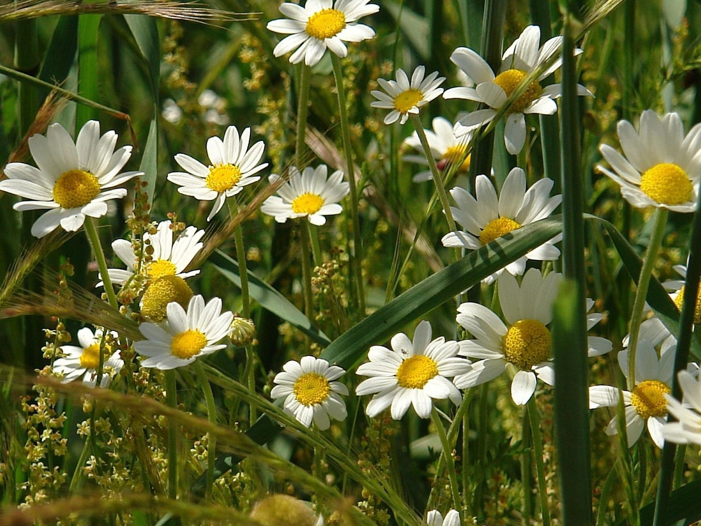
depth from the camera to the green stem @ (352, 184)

30.4 cm.

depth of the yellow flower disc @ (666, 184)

23.6 cm.

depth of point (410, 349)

26.8 cm.

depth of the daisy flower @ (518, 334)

25.2 cm.

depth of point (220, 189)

28.2 cm.

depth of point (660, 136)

24.2 cm.

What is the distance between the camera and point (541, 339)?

25.2 cm.

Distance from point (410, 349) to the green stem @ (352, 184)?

5.1 cm.

